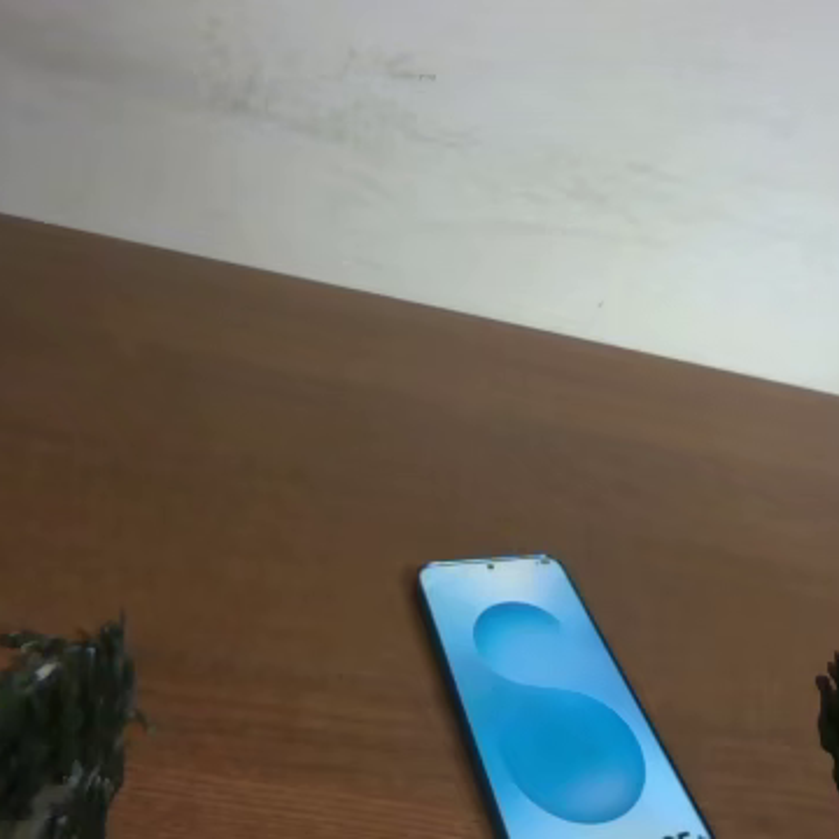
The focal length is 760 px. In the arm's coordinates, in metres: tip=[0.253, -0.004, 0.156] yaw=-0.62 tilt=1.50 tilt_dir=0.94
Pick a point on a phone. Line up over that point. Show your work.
Phone: at (576, 777)
Going straight down, the gripper lands: below the image
Gap right in the image ≈ 0.067 m
Gap up in the image ≈ 0.107 m
Image right, in the arm's axes = (cos(yaw), sin(yaw)) = (cos(-0.62), sin(-0.62)) = (0.814, -0.581)
Image up, in the arm's axes = (-sin(yaw), cos(yaw)) = (0.581, 0.814)
Move = gap right * image right + gap up * image up = 0.067 * (0.814, -0.581) + 0.107 * (0.581, 0.814) = (0.117, 0.048) m
New position = tip + move = (0.253, -0.004) + (0.117, 0.048) = (0.370, 0.044) m
Length of the move = sqrt(0.117^2 + 0.048^2) = 0.126 m
Already lined up (within 0.02 m)? 0.126 >= 0.02, so no
